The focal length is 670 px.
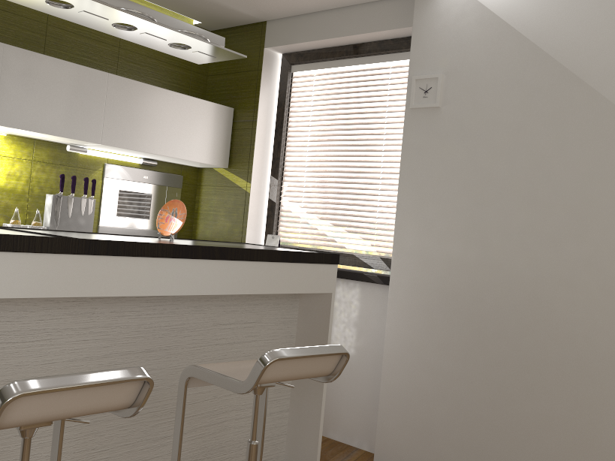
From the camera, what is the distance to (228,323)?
306cm

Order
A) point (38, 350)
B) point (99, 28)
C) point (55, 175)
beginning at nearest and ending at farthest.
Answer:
point (38, 350)
point (99, 28)
point (55, 175)

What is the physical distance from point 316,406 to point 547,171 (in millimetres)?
1604

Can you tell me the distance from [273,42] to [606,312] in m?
2.75

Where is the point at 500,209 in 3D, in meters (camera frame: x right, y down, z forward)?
(0.97, -0.10, 3.36)

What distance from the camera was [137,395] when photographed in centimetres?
169

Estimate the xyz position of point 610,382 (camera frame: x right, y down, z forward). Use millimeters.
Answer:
(1336, 671, 3006)

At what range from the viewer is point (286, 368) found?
84.4 inches

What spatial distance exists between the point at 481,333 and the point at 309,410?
947 mm

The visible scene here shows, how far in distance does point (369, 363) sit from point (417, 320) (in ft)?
1.57

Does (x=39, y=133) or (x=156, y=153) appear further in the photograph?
(x=156, y=153)

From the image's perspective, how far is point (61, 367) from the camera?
2.40 m

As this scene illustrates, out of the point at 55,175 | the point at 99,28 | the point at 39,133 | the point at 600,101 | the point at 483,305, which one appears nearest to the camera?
the point at 99,28

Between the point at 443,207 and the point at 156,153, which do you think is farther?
the point at 156,153

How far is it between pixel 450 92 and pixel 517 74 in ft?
1.20

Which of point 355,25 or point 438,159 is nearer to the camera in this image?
point 438,159

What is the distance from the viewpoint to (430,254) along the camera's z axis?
11.8 feet

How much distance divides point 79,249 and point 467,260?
2.03 meters

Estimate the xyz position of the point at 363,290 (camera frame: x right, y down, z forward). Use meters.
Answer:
(0.33, 0.35, 3.98)

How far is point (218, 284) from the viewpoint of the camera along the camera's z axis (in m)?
2.71

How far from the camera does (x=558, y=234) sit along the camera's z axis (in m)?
3.18

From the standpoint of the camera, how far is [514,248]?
3.31 m

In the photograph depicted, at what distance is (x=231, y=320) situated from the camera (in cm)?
307
